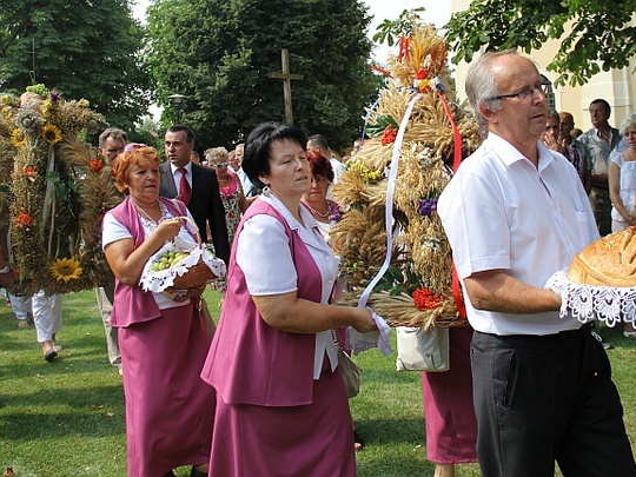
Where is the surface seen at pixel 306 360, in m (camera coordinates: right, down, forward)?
(-0.05, 0.53, 3.38)

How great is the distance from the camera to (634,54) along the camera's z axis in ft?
35.8

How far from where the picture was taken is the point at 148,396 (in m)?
4.62

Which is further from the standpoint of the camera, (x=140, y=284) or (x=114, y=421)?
(x=114, y=421)

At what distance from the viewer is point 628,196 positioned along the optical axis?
7662mm

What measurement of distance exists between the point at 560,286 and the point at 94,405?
5374 mm

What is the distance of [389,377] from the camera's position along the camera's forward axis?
7.10m

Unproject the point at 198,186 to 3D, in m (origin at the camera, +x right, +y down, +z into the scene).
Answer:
(-1.07, -0.47, 7.12)

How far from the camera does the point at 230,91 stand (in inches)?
1314

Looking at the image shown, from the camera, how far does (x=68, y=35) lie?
3256 cm

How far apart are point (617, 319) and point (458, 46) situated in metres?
9.52

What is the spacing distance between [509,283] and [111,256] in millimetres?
2719

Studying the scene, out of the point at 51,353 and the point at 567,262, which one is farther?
the point at 51,353

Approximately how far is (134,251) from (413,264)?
1619mm

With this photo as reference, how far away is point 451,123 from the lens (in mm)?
4164

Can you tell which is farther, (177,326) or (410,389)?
(410,389)

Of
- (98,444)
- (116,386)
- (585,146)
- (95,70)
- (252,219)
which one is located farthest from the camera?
(95,70)

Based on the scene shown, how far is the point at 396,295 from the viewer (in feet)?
14.1

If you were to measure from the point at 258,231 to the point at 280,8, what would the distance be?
32.4 m

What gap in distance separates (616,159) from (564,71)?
14.5ft

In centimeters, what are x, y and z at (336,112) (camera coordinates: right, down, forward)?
(79, -542, 3367)

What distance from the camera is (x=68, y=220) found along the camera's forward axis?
666 centimetres

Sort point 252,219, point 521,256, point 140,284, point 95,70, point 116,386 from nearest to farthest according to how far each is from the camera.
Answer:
point 521,256 < point 252,219 < point 140,284 < point 116,386 < point 95,70
